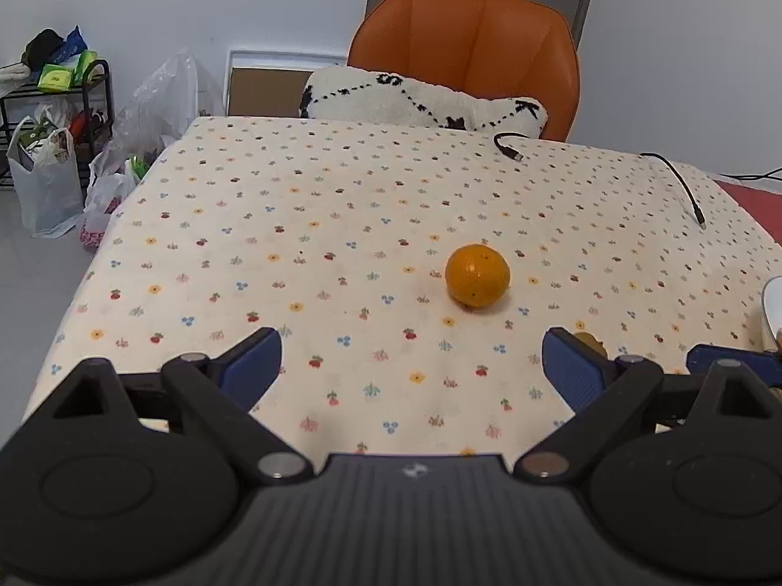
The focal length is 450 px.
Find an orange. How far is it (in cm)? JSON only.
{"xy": [478, 271], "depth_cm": 26.1}
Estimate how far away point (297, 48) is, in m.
1.53
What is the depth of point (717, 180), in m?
0.61
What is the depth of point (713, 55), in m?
1.01
